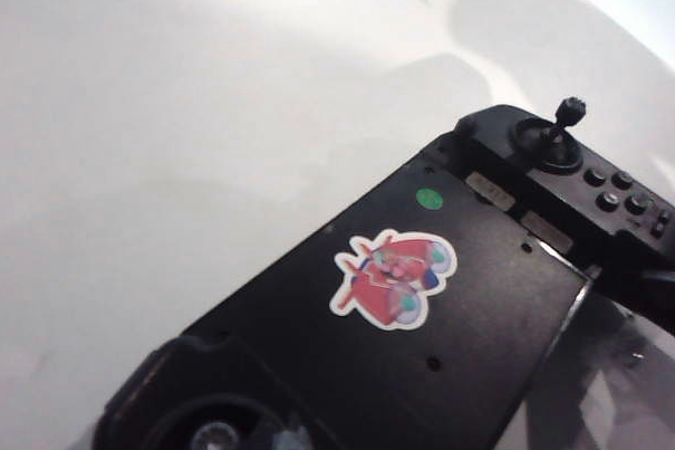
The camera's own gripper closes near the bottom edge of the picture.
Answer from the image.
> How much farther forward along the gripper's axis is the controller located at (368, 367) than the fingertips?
approximately 1.6 inches
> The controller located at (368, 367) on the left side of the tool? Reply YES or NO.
NO
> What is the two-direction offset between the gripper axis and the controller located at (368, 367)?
right: 0.8 inches, then down: 0.9 inches
